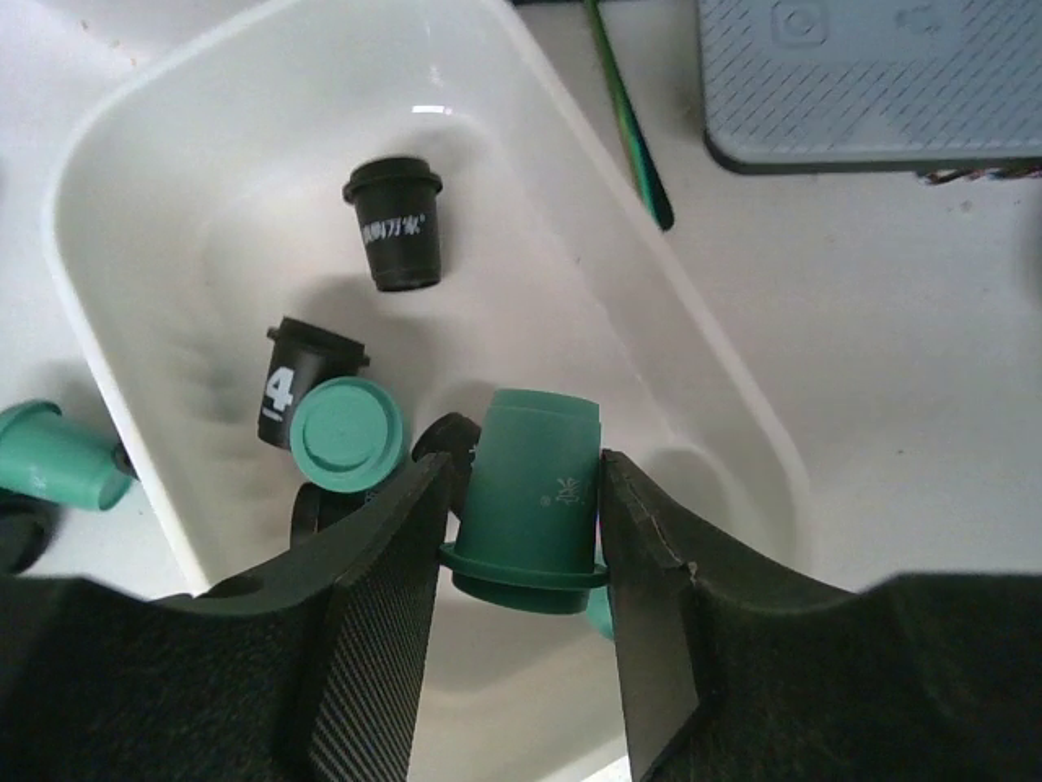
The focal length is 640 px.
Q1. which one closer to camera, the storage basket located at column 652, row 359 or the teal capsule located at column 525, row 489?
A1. The teal capsule

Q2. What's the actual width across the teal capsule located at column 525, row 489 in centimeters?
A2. ~2.8 centimetres

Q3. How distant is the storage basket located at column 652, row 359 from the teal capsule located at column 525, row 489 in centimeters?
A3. ~11.5 centimetres

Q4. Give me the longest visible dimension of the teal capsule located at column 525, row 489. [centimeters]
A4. ~4.5 centimetres

